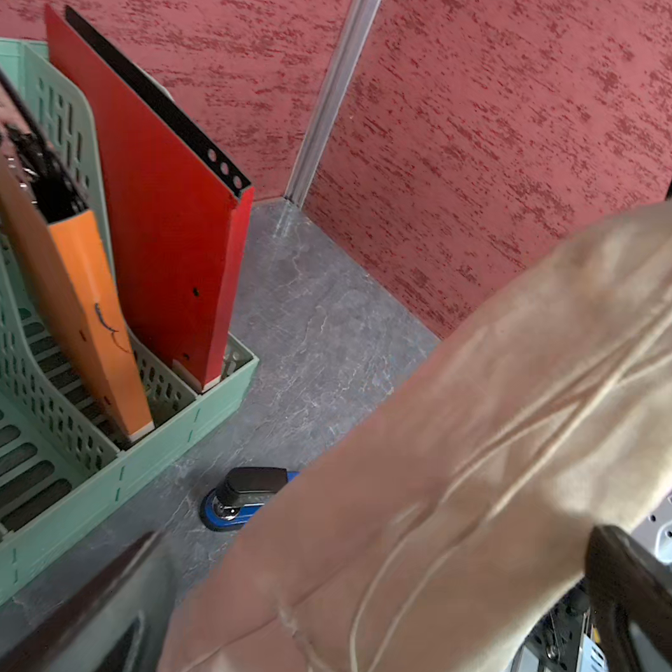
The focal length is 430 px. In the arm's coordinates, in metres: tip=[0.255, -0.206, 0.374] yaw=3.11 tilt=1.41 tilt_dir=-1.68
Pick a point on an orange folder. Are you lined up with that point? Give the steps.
Orange folder: at (85, 297)
Spot straight below the gripper: below the picture
Offset right in the picture: about -0.124 m
Offset up in the picture: about 0.137 m
Picture right, in the arm's axes = (cos(yaw), sin(yaw)) = (cos(3.11), sin(3.11)) = (-1.000, 0.032)
Picture up, in the arm's axes = (-sin(yaw), cos(yaw)) = (-0.032, -1.000)
Move = offset right * picture right + offset up * picture up = -0.124 * (-1.000, 0.032) + 0.137 * (-0.032, -1.000) = (0.120, -0.141) m
Goal = tip + move = (0.255, -0.206) + (0.120, -0.141) = (0.375, -0.347) m
Distance to move = sqrt(0.120^2 + (-0.141)^2) = 0.185 m
Lined up (within 0.02 m)? 0.185 >= 0.02, so no
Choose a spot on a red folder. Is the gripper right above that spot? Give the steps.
Red folder: at (165, 205)
Spot straight below the gripper: below the picture
Offset right in the picture: about -0.128 m
Offset up in the picture: about 0.256 m
Picture right, in the arm's axes = (cos(yaw), sin(yaw)) = (cos(3.11), sin(3.11)) = (-1.000, 0.032)
Picture up, in the arm's axes = (-sin(yaw), cos(yaw)) = (-0.032, -1.000)
Move = offset right * picture right + offset up * picture up = -0.128 * (-1.000, 0.032) + 0.256 * (-0.032, -1.000) = (0.120, -0.260) m
Goal = tip + move = (0.255, -0.206) + (0.120, -0.260) = (0.375, -0.466) m
Distance to move = sqrt(0.120^2 + (-0.260)^2) = 0.286 m
Lined up (within 0.02 m)? 0.286 >= 0.02, so no
